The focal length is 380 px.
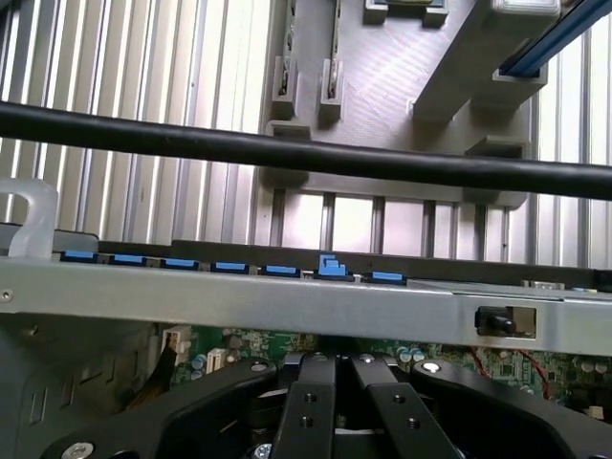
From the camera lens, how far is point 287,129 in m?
0.26

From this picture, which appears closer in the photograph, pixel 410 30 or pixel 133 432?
pixel 133 432

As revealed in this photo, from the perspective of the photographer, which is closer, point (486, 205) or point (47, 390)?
point (47, 390)

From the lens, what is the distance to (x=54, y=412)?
16.4 centimetres

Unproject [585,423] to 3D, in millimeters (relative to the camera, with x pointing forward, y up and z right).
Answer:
(79, -40, 60)

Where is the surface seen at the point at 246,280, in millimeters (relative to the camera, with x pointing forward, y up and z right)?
(123, -15, -19)

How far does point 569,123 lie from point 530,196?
0.225ft

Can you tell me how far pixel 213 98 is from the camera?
0.31 meters

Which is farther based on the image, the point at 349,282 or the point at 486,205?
the point at 486,205

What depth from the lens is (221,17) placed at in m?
0.32

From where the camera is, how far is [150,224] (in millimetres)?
299

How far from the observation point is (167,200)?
0.30 meters

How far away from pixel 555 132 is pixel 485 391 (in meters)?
0.28

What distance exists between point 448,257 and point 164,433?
25.7 centimetres

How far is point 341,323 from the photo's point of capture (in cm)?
12.1

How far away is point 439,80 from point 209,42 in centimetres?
19.2

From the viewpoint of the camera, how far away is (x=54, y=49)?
316 mm
